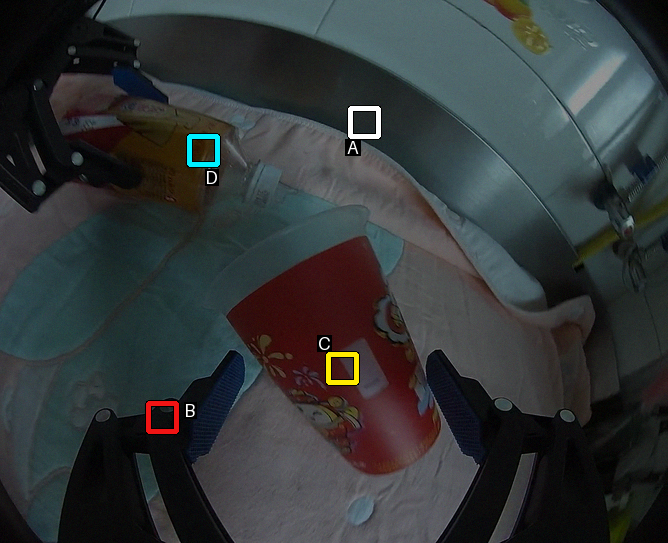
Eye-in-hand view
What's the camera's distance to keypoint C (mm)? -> 87 mm.
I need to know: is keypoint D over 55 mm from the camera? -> Yes.
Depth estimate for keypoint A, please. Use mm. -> 218 mm.
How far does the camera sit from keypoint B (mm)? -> 60 mm.
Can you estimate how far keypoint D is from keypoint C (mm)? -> 130 mm.
